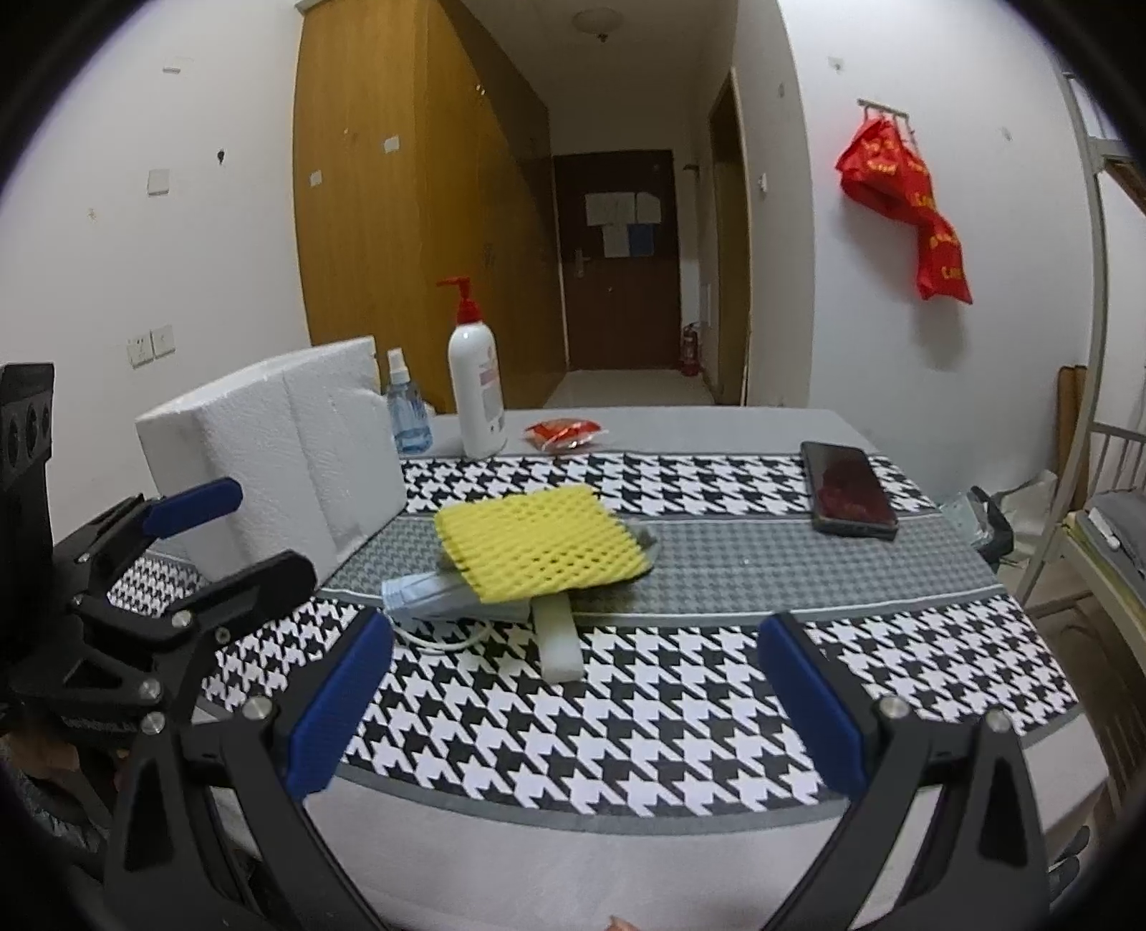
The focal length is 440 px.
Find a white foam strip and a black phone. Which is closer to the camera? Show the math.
White foam strip: at (559, 642), depth: about 22.8 cm
Black phone: at (846, 495), depth: about 33.0 cm
Compare the depths: 22.8 < 33.0
Closer to the camera: white foam strip
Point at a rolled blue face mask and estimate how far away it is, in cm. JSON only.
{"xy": [423, 599], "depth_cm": 23.2}
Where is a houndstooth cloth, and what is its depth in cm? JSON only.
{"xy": [645, 717], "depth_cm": 19.1}
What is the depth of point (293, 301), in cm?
137.1
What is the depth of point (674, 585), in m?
0.276
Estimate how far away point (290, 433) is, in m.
0.255
